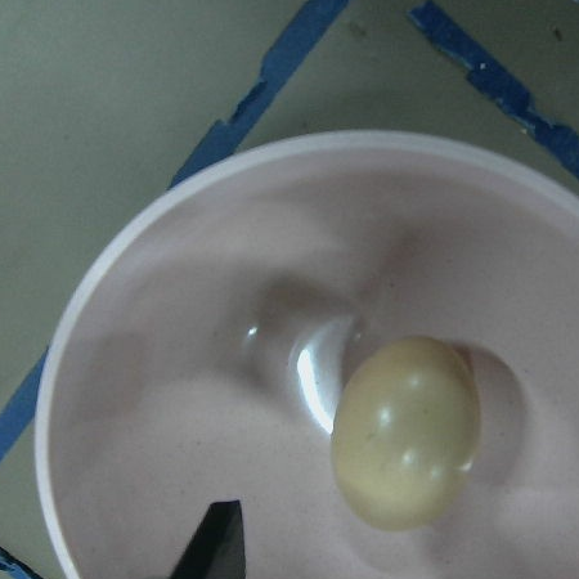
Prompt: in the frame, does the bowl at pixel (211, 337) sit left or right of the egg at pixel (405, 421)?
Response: left

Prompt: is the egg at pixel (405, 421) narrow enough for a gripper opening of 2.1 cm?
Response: no

